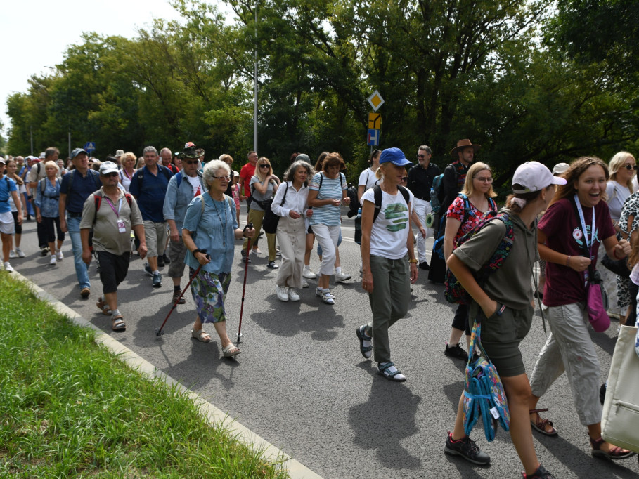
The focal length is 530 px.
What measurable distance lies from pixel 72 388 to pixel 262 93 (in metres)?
29.0

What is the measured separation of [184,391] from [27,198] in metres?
14.2

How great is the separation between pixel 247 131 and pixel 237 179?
2018cm

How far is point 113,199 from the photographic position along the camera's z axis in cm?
629

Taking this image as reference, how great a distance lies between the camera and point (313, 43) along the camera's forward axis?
28.6 m

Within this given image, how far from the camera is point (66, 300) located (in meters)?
7.29

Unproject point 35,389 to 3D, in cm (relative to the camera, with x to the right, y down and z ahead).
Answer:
(-205, 108, 386)

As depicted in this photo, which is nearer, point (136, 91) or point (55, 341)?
point (55, 341)

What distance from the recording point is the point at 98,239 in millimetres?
6130

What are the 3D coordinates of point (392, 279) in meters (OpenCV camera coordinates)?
(0.64, 0.35, 4.64)

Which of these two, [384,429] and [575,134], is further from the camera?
[575,134]

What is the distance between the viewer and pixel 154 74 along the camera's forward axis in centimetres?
4308

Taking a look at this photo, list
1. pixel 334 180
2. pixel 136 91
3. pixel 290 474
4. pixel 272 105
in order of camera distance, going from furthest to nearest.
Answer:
pixel 136 91 > pixel 272 105 > pixel 334 180 > pixel 290 474

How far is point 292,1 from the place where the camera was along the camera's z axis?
1147 inches

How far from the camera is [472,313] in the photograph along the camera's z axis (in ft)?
9.90

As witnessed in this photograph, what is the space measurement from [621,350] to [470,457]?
4.88ft

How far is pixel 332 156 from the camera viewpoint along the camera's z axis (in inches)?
285

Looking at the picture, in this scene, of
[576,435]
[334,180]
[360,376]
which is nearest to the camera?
[576,435]

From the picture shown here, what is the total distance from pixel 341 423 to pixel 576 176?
7.69 feet

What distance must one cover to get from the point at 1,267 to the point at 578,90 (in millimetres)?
20148

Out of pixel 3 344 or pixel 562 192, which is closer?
pixel 562 192

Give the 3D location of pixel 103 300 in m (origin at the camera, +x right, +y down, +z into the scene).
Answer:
(-2.72, 0.77, 6.73)

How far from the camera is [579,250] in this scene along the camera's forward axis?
3.42m
